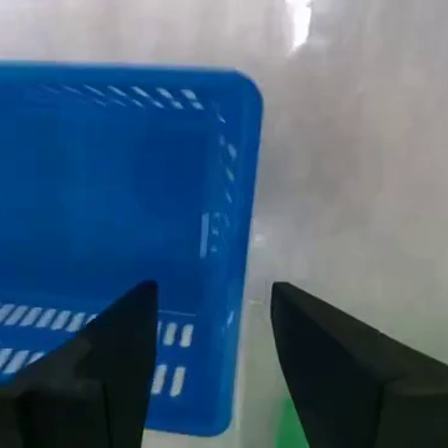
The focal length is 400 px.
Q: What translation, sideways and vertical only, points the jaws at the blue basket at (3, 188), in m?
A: Pointing the fingers straight at the blue basket at (3, 188) calls for a shift of 0.088 m left and 0.011 m up.
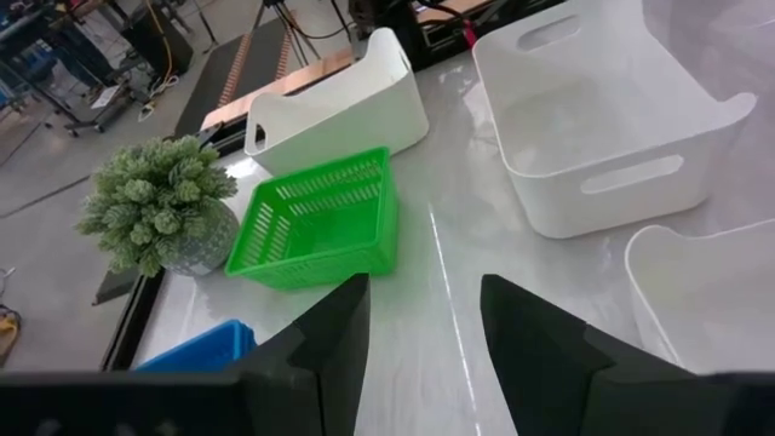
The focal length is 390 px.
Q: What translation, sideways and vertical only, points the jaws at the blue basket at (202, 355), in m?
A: Pointing the fingers straight at the blue basket at (202, 355) calls for a shift of 0.152 m left and 0.139 m down.
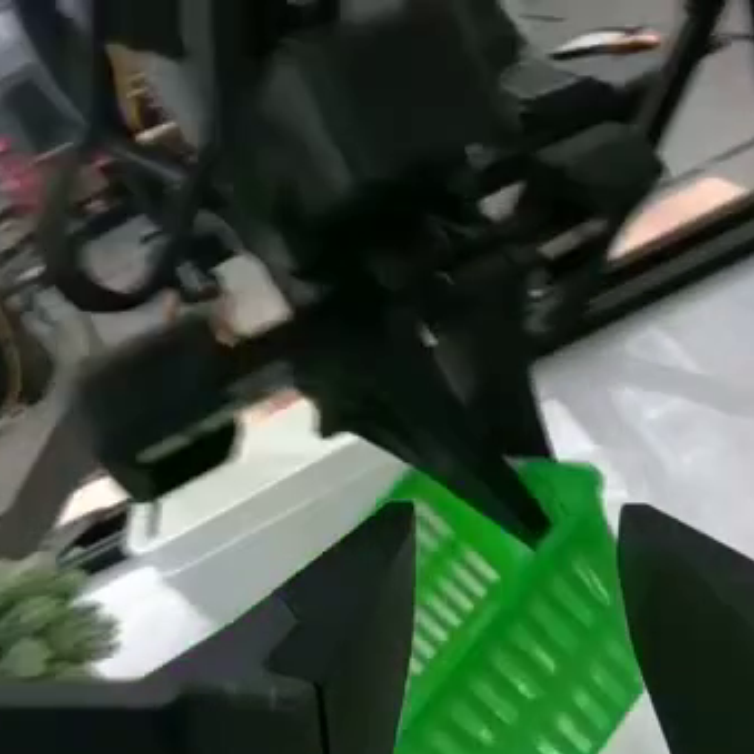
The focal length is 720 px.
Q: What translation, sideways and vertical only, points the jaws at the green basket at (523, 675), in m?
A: Pointing the fingers straight at the green basket at (523, 675) calls for a shift of 0.006 m right and 0.062 m down.
